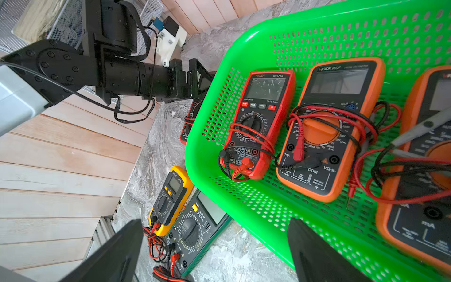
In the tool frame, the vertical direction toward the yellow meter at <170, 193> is down.
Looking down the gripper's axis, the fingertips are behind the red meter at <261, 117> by 6.8 inches.
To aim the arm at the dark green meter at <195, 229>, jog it 1.6 inches left and 7.3 inches down.
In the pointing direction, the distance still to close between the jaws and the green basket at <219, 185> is 4.3 inches.
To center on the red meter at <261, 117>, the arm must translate right.
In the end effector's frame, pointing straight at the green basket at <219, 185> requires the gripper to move down.
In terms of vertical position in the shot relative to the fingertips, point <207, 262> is further down.
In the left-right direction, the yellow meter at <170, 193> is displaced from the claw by 4.2 inches left.
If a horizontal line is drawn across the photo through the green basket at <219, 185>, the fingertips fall below it.
